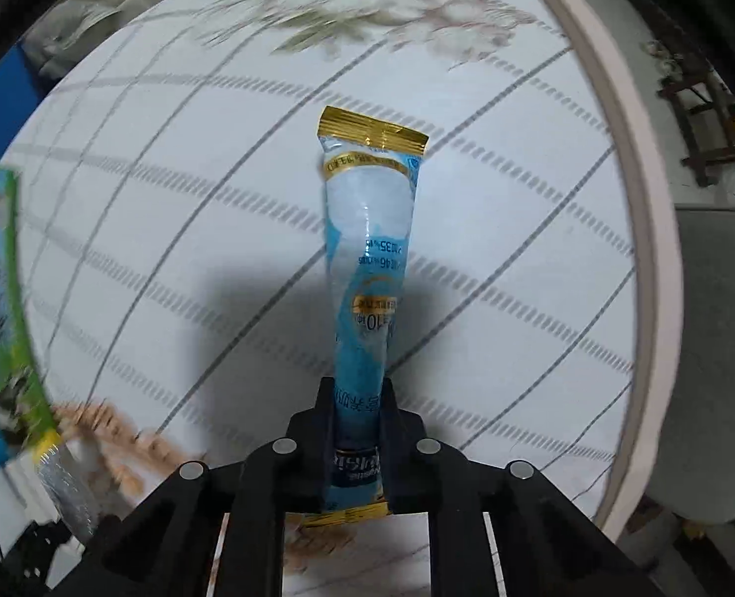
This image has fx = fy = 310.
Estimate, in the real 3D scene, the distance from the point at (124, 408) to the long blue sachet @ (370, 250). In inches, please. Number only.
6.9
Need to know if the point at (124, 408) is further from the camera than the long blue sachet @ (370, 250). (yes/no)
Yes.
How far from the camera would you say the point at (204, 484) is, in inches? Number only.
2.3
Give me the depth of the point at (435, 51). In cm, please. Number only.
10.2
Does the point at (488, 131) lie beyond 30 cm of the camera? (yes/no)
No.
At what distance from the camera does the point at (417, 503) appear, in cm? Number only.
6.3
